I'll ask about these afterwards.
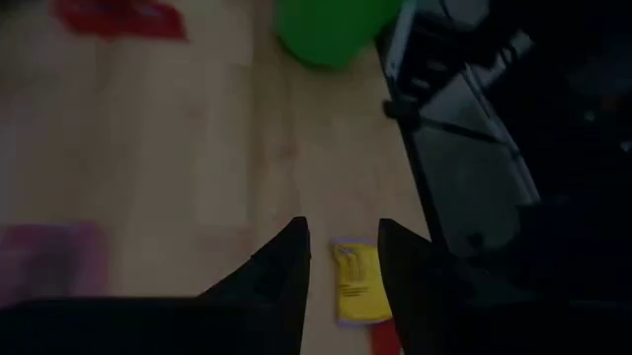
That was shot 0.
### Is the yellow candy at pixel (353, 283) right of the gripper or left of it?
right

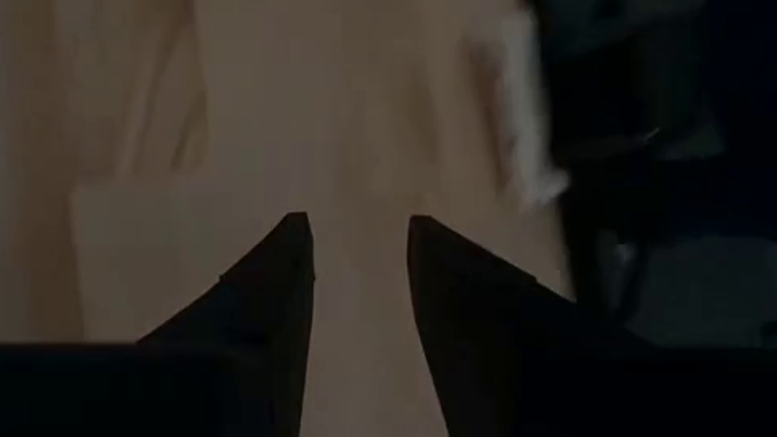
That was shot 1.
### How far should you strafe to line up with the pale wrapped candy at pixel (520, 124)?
right by 7.2cm

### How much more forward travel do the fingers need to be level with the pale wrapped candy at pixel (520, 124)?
10.8cm

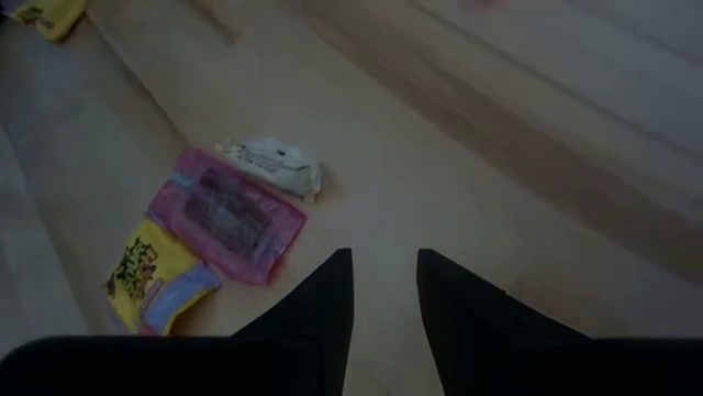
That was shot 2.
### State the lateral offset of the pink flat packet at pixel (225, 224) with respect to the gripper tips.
left by 8.9cm

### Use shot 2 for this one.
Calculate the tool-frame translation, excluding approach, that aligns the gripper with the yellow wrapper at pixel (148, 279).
left by 13.2cm, down by 6.1cm

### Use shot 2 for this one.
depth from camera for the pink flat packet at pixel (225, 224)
21.8cm

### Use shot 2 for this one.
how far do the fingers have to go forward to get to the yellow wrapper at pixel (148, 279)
8.4cm

